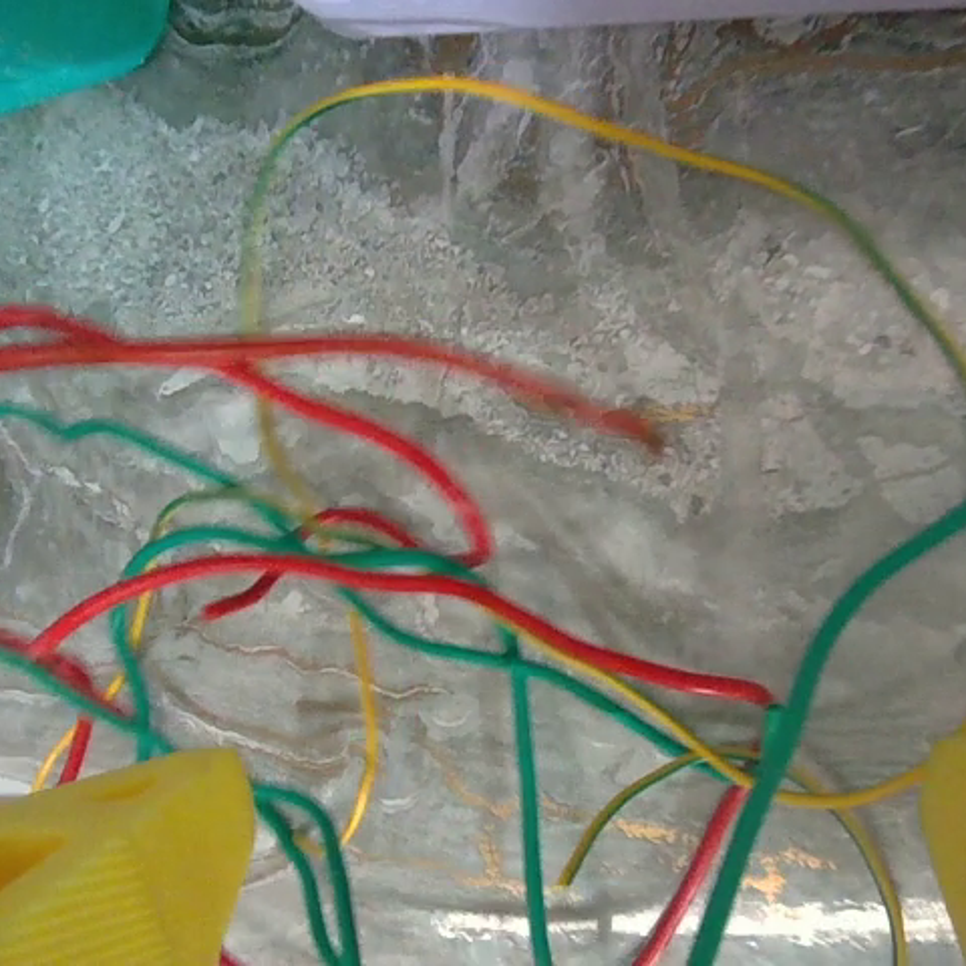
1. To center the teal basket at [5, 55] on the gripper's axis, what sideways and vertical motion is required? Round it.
11 cm left and 8 cm up.
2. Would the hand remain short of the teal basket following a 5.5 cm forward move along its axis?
Yes.
